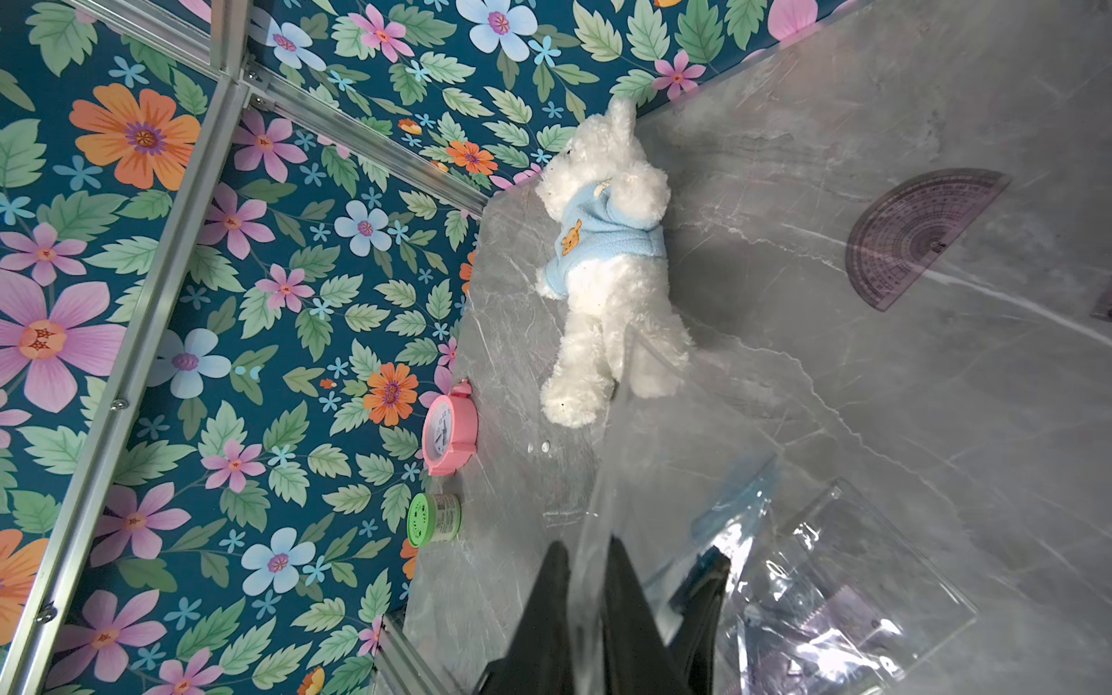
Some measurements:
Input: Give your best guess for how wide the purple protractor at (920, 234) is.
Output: About 55 millimeters.
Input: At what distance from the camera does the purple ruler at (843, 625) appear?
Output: About 250 millimeters.
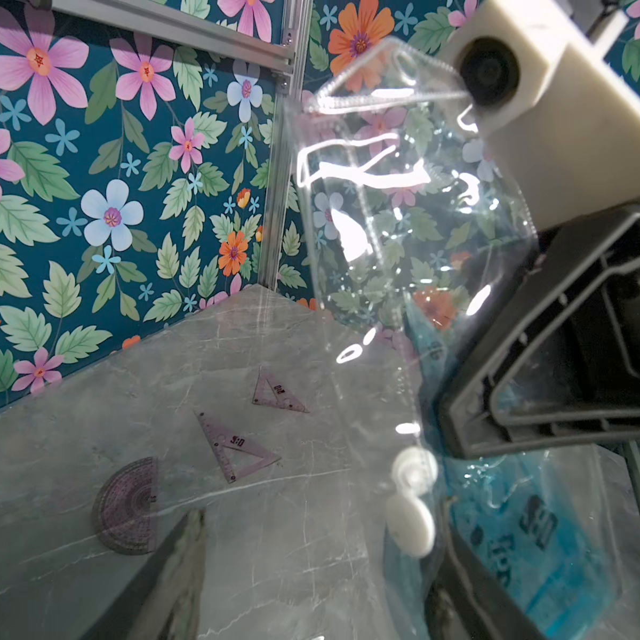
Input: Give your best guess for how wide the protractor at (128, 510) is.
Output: About 54 millimeters.
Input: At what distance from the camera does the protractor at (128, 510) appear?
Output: About 356 millimeters.
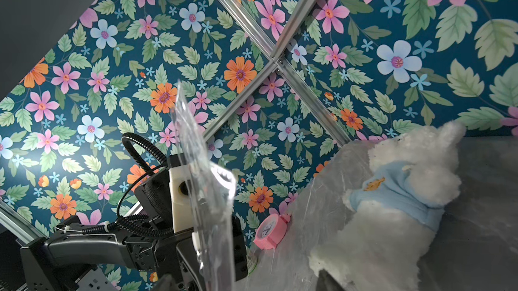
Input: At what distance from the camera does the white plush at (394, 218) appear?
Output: About 277 millimeters.
